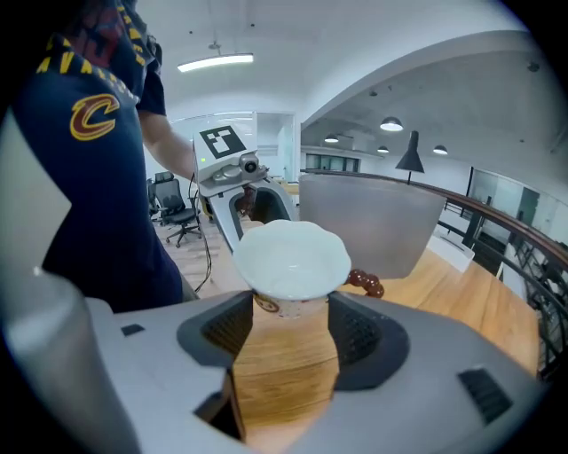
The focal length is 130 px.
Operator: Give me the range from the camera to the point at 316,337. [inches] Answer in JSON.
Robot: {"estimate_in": 7.8}
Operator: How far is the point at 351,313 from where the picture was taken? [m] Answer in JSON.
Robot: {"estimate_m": 0.075}
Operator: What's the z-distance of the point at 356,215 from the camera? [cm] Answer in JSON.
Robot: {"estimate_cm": 24.3}
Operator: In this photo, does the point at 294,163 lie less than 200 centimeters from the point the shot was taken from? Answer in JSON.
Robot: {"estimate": false}
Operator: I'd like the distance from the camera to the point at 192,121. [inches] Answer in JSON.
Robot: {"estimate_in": 85.8}
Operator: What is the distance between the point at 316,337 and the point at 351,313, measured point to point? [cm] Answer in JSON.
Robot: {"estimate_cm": 19.1}
